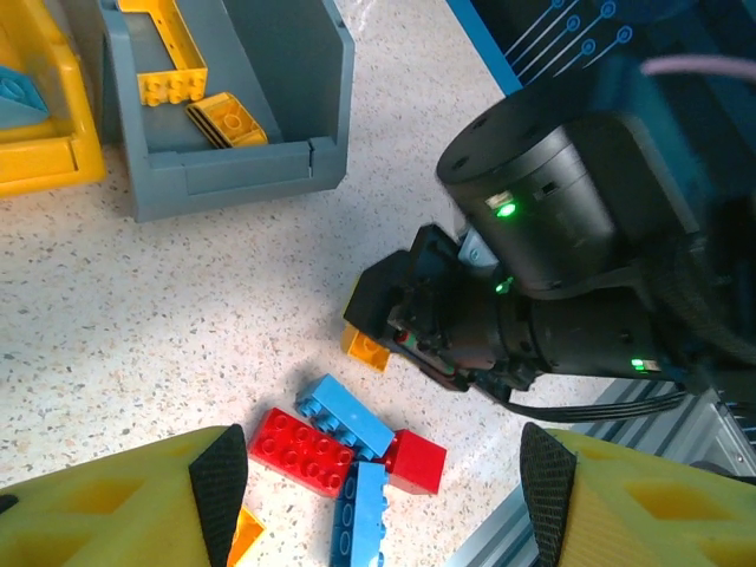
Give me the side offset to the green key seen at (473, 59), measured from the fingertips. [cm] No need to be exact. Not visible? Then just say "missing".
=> missing
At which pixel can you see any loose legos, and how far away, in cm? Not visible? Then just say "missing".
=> (295, 447), 29 centimeters
